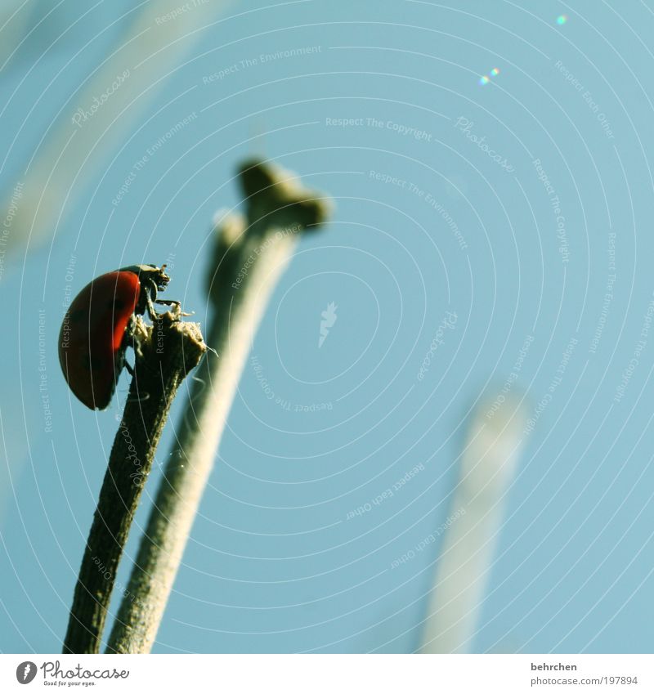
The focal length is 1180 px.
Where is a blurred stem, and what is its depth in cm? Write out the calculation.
Position in the image: (217, 382)
Edge pixels: (127, 652), (283, 174)
Apparent size = √((283 − 127)² + (652 − 174)²) = 503 px
Real size ≈ 2.3 cm
Distance = focal length × real size ÷ apparent size = 1180 × 2.3 ÷ 503 = 5.4 cm
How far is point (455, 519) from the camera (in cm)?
6.0
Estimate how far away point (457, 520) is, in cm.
6.1
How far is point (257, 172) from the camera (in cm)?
6.3
